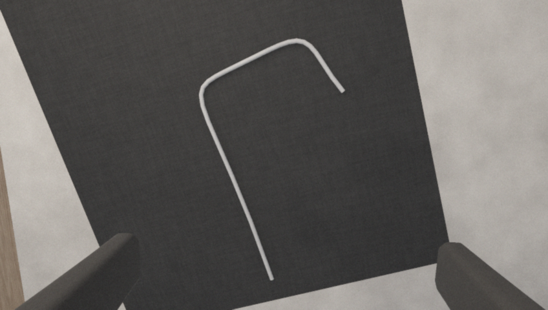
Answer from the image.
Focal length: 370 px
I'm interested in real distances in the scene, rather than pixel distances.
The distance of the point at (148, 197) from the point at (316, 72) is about 8.9 in.
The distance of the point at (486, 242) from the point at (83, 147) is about 17.7 in.
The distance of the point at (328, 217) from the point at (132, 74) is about 10.1 in.
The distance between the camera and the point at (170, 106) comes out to 14.9 in.
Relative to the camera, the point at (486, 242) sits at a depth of 15.7 in.
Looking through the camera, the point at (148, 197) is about 15.9 in away.
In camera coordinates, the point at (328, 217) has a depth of 15.7 in.
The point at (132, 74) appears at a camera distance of 14.7 in.
